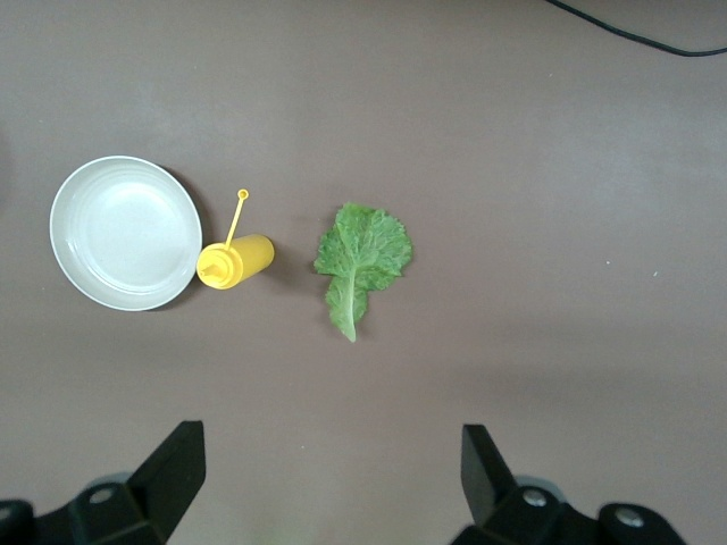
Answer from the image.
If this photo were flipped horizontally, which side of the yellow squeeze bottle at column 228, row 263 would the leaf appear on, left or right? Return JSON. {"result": "left"}
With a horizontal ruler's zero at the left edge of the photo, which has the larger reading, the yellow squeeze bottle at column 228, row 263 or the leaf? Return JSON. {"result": "the leaf"}
